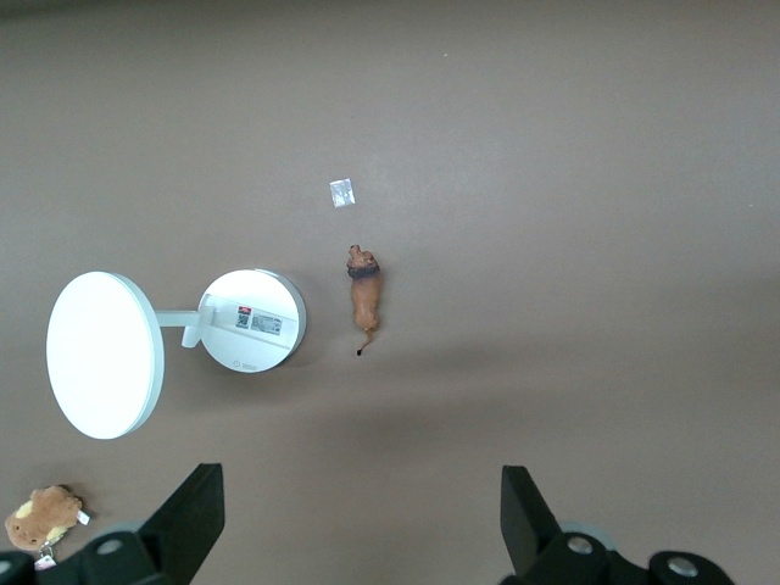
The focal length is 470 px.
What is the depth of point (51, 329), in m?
0.347
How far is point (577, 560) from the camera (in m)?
0.099
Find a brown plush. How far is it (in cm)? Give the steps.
Location: (44, 518)
Endpoints: (27, 502), (62, 537)
Size in the image = √((62 − 27)² + (537 − 502)²) = 49 px
Physical size ≈ 5.8 cm
Depth = focal length × physical size / size in the image = 470 × 5.8 / 49 = 55.6 cm
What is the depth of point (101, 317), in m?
0.328
